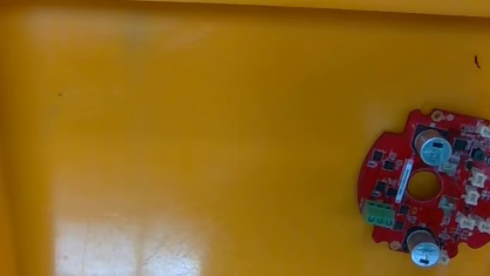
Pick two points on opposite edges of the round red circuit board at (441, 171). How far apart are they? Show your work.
Actual size ≈ 7.6 cm
Endpoints: (433, 235), (450, 111)
Size in the image = √((450 − 433)² + (235 − 111)²) = 125 px
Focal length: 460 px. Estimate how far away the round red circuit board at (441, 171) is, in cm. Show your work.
Distance = focal length × actual size ÷ size in the image = 460 × 7.6 ÷ 125 = 28.0 cm
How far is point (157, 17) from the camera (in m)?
0.241
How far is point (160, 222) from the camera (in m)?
0.281
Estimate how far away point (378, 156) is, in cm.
26.6
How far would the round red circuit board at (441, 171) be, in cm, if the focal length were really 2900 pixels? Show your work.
Distance = focal length × actual size ÷ size in the image = 2900 × 7.6 ÷ 125 = 176.3 cm
